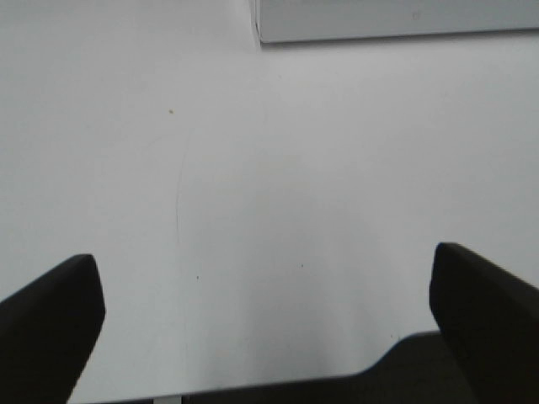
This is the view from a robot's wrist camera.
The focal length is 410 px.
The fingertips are 23.2 cm off the table.
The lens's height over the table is 35.2 cm.
